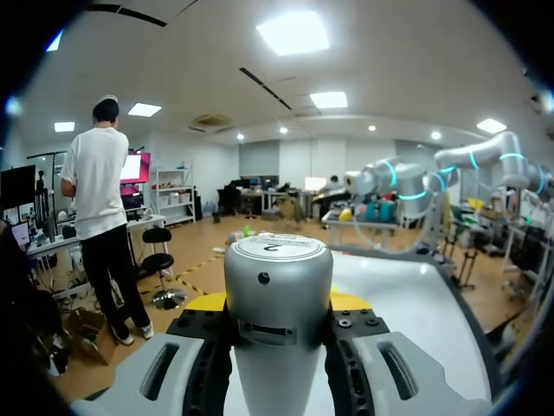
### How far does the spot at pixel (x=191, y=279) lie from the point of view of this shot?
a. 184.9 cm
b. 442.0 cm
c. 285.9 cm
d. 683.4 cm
a

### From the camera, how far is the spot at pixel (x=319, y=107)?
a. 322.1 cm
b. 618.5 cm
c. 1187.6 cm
a

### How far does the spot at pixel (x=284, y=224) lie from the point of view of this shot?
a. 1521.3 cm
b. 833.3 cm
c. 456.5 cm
c

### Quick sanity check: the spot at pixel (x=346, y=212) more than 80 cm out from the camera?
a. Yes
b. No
b

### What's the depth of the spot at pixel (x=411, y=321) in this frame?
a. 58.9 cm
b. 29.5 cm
b

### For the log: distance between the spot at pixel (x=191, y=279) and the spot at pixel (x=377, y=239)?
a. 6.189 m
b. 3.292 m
b

